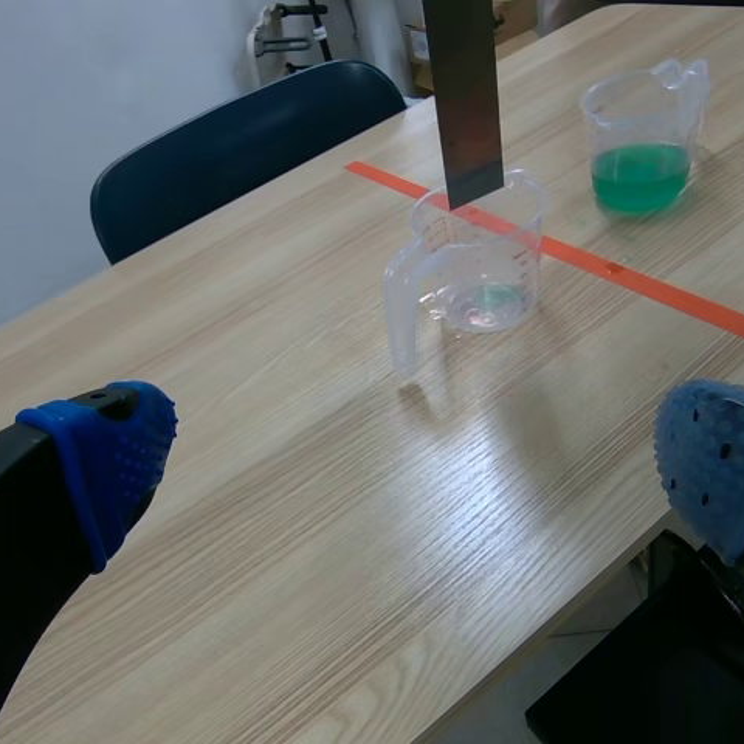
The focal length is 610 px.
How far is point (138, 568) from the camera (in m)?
0.373
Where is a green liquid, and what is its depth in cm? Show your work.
Location: (639, 179)
Edges: (592, 179), (687, 179)
Apparent span = 687 - 592 = 95 px
Actual span ~ 7.3 cm
Depth = focal length * actual span / apparent span = 610 * 7.3 / 95 = 46.9 cm
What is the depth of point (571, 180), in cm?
56.7
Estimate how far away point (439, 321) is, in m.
0.469
